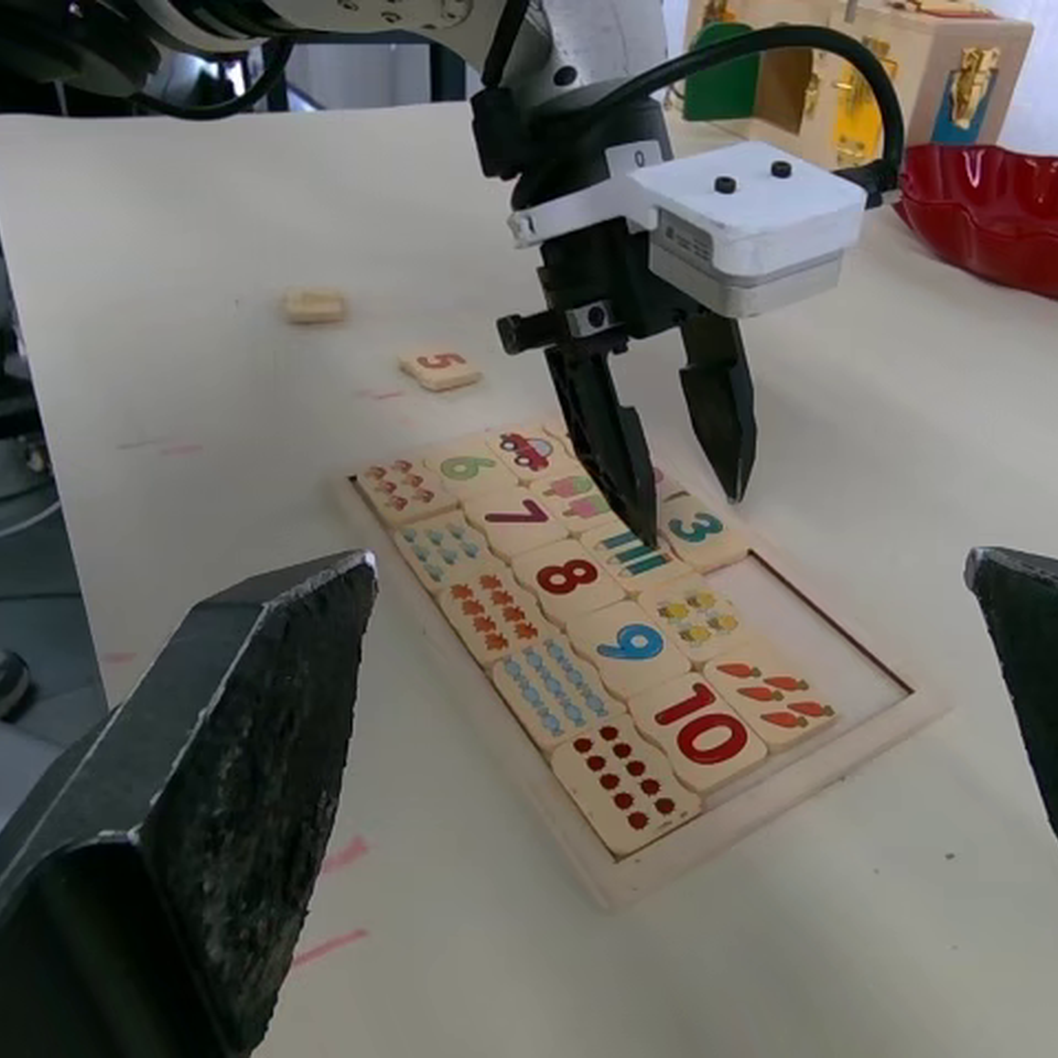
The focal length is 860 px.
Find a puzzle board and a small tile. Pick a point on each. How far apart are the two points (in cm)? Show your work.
Puzzle board: at (671, 693), depth ≈ 25.7 cm
Small tile: at (622, 783), depth ≈ 23.2 cm
Gap across the image ≈ 2.5 cm
Depth gap = 25.7 − 23.2 = 2.5 cm
Distance = √(gap across the image² + depth gap²) = √(2.5² + 2.5²) = 3.5 cm
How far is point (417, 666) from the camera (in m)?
0.262
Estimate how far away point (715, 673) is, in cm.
26.4
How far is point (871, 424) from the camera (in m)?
0.391
